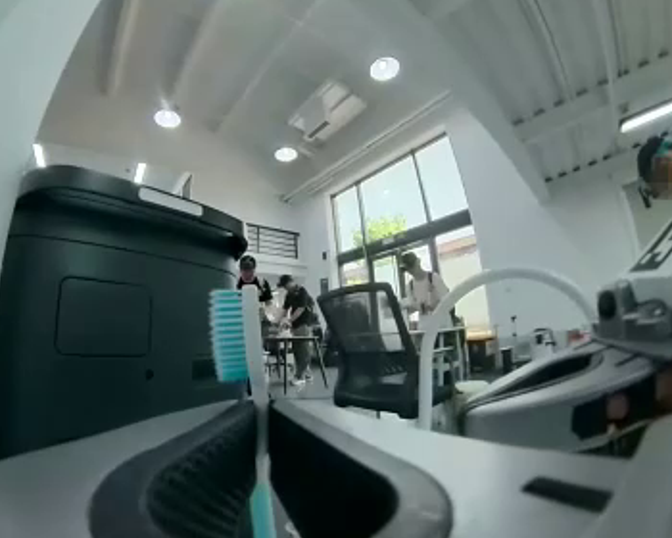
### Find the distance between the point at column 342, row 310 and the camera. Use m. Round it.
About 1.51m.

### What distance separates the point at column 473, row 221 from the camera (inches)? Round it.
About 199in.

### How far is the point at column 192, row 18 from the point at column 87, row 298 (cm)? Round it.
About 573cm.

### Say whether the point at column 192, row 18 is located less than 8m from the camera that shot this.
Yes.

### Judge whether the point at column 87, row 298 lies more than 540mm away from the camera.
No.

